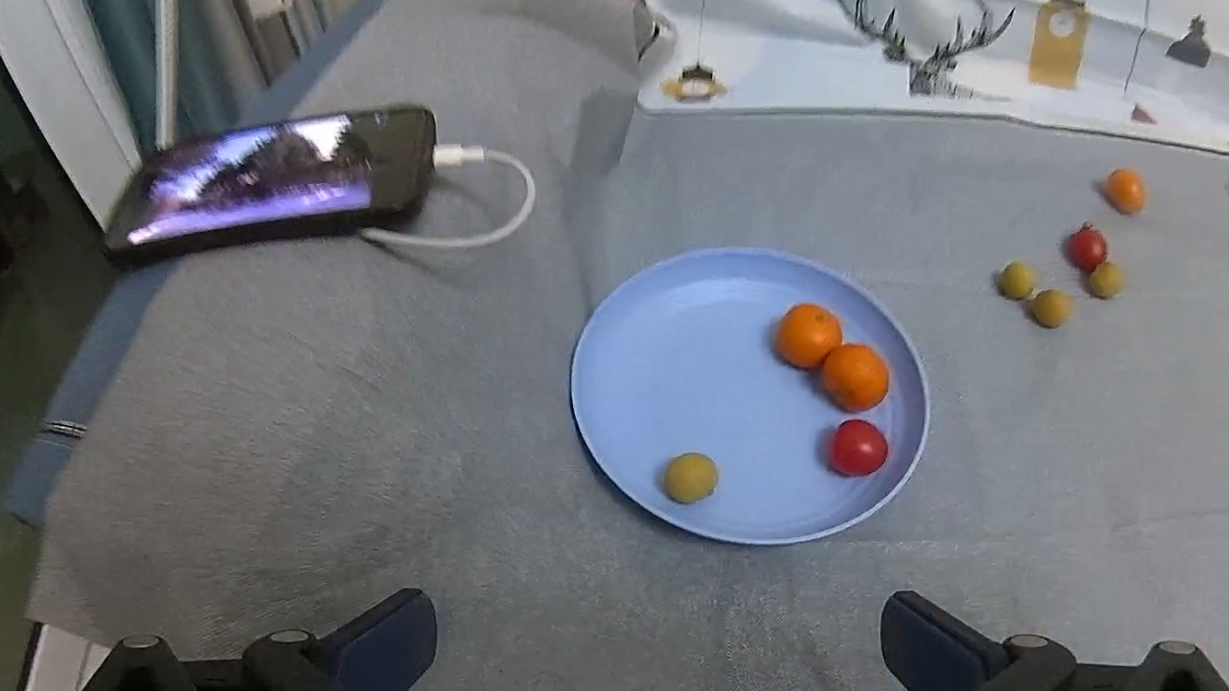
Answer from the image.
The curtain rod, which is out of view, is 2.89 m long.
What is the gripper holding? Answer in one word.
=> Nothing
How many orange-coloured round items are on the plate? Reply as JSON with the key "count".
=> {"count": 2}
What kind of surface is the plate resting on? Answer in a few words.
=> A grey cloth surface
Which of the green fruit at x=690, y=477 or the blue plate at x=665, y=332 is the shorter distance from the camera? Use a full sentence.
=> Between the green fruit at x=690, y=477 and the blue plate at x=665, y=332, the lens is nearest to the green fruit.
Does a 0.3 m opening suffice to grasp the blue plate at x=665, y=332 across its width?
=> Yep
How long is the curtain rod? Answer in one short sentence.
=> The curtain rod is 2.89 m long.
